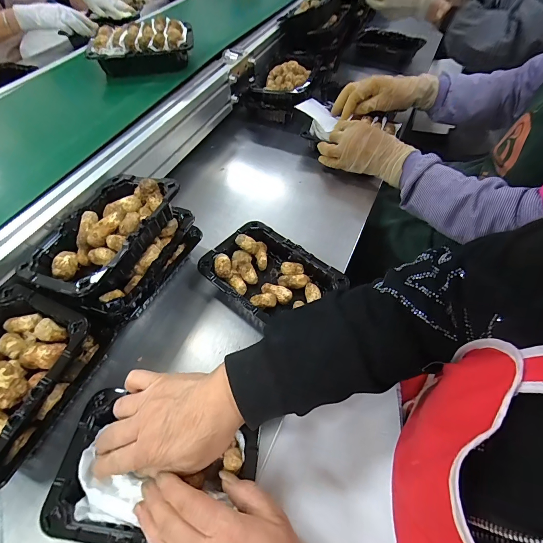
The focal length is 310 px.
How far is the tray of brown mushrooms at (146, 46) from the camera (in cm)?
57.2
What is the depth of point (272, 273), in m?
0.42
